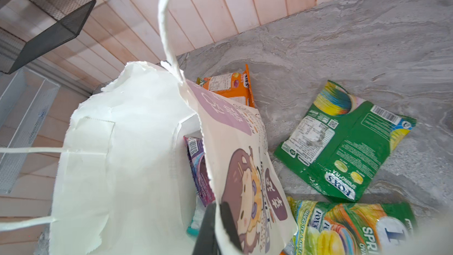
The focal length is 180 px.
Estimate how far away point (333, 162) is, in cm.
29.4
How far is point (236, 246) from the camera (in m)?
0.07
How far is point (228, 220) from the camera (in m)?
0.08
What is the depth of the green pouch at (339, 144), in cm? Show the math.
True size ≈ 15.9 cm
Edge pixels: (309, 184), (371, 103)
Size in pixels = √((371 − 309)² + (184 − 103)²) = 102 px
Distance from the camera = focal length × true size ÷ size in pixels = 180 × 15.9 ÷ 102 = 28.1 cm
